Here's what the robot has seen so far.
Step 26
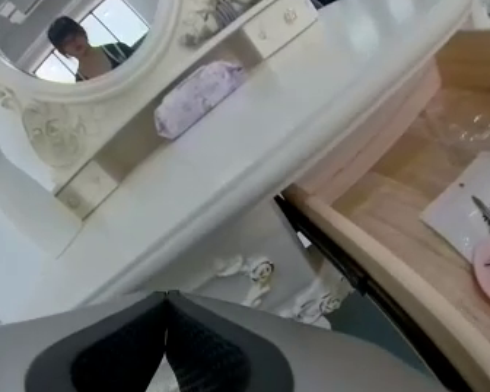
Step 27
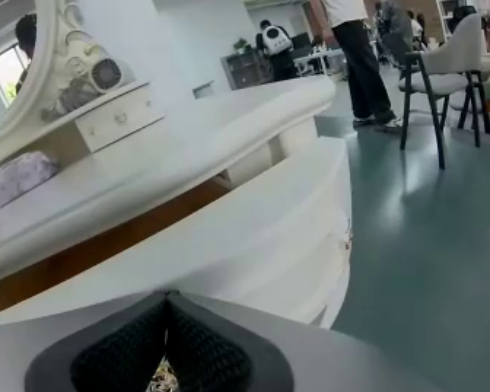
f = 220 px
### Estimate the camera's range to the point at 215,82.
318.1 cm

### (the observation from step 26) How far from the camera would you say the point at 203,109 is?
34.5 cm

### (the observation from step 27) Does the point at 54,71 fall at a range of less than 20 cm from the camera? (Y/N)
N

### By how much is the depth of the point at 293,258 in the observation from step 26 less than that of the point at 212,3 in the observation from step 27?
261.1 cm

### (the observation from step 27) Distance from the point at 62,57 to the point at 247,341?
59.3 cm

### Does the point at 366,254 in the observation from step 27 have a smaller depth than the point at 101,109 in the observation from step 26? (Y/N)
N

